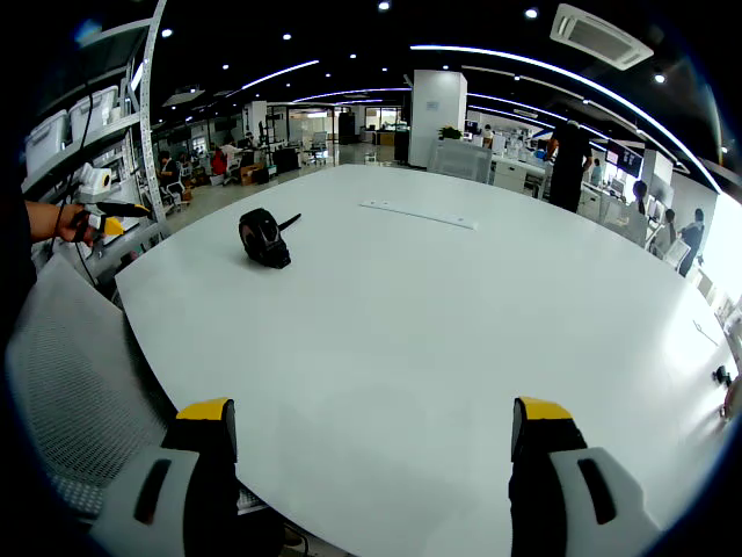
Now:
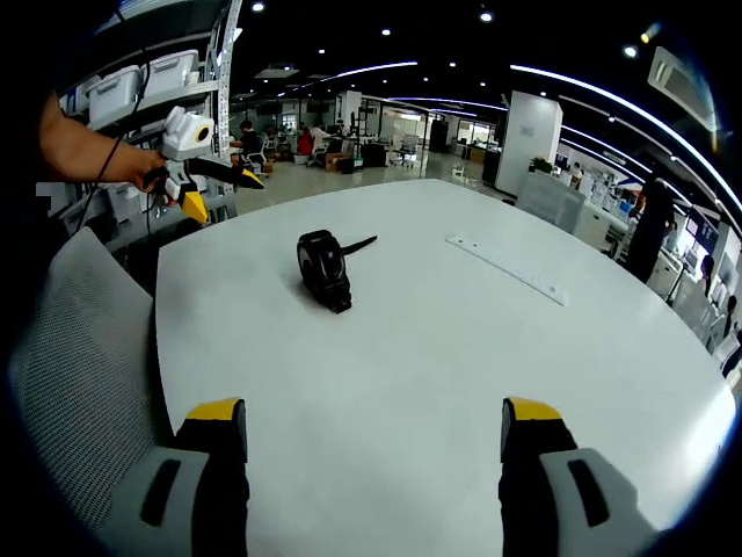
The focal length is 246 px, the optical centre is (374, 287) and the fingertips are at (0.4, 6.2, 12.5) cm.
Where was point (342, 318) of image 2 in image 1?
[285, 272]
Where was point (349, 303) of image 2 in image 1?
[289, 259]
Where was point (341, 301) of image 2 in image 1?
[282, 260]
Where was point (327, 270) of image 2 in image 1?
[267, 236]
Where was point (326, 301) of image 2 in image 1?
[270, 262]
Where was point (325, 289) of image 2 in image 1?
[267, 251]
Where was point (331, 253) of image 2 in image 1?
[267, 221]
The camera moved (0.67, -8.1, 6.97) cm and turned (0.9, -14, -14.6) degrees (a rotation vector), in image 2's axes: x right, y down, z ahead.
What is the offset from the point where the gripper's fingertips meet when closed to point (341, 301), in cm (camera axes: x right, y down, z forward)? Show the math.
Match in image 1: (282, 260)
Lens distortion: too large to triangulate
Depth ~ 32.1 cm
Right of the camera = (x - centre x) * depth / focal length = (341 - 374) * 32.1 / 246 = -4.3 cm
Down from the camera = (y - centre y) * depth / focal length = (301 - 287) * 32.1 / 246 = 1.8 cm
Offset = (right, down, depth) - fingertips = (-4.3, 1.8, 32.1) - (0.4, 6.2, 12.5) = (-4.7, -4.4, 19.6) cm
If I closed now, would that point be between the fingertips? no
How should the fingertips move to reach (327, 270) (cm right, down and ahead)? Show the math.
Match in image 1: (267, 236)
Lens distortion: too large to triangulate
Depth ~ 30.2 cm
Right of the camera = (x - centre x) * depth / focal length = (327 - 374) * 30.2 / 246 = -5.8 cm
Down from the camera = (y - centre y) * depth / focal length = (270 - 287) * 30.2 / 246 = -2.1 cm
Offset = (right, down, depth) - fingertips = (-5.8, -2.1, 30.2) - (0.4, 6.2, 12.5) = (-6.2, -8.3, 17.7) cm
If I closed now, would that point be between the fingertips? no
